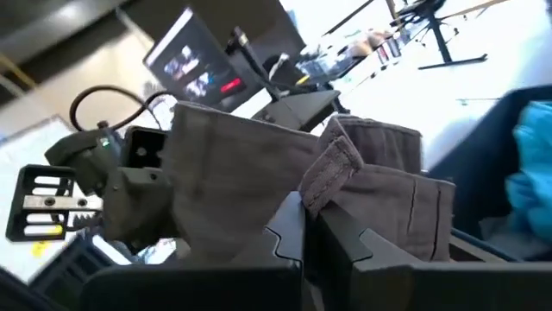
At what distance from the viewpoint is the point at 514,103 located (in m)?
0.407

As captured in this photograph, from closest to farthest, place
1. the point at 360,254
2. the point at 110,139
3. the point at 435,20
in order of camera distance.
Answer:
the point at 360,254, the point at 110,139, the point at 435,20

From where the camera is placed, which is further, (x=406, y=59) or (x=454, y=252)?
(x=406, y=59)

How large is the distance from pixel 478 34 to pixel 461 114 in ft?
5.212

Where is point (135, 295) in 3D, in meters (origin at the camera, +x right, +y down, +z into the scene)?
(-0.019, 0.018, 0.035)

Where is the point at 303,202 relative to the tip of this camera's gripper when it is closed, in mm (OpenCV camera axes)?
(-3, -3, -15)

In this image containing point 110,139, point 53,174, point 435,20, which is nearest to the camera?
point 53,174

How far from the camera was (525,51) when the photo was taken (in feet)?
7.600

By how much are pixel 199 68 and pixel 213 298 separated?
1.135 m

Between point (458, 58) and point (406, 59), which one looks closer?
point (458, 58)

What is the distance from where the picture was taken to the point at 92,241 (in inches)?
100.12

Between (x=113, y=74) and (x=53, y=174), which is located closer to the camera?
(x=53, y=174)

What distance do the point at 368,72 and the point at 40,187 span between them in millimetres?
4096

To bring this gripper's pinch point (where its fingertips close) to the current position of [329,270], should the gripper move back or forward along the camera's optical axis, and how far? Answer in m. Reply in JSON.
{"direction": "back", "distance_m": 0.035}

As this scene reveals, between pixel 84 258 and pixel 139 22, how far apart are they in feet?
7.685

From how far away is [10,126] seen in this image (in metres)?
2.644

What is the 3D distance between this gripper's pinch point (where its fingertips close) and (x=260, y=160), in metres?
0.050

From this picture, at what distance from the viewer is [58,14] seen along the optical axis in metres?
2.619

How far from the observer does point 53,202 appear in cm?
20.9

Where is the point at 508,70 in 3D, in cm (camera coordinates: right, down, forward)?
(185.6, -70.1, 225.5)

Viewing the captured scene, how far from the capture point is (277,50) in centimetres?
345.7

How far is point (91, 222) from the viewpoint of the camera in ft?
0.732

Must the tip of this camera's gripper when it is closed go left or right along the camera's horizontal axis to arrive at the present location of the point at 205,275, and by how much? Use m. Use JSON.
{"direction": "left", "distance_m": 0.020}

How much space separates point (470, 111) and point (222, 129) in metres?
2.519

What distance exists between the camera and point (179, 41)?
1.024 meters

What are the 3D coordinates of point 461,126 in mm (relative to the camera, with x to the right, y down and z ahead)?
(1347, -222, 2064)

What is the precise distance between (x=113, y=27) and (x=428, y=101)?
3.198 metres
